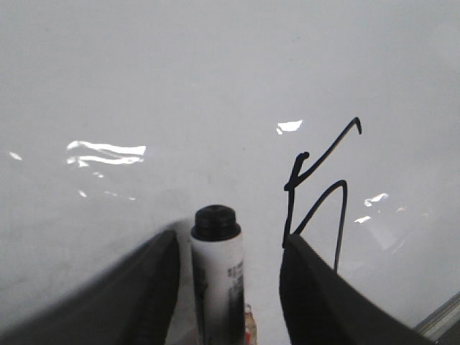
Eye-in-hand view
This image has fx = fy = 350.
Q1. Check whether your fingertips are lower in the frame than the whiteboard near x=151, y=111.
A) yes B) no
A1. A) yes

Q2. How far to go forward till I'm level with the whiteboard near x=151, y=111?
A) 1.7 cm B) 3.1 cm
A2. A) 1.7 cm

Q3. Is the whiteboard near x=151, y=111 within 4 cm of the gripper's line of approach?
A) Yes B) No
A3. B) No

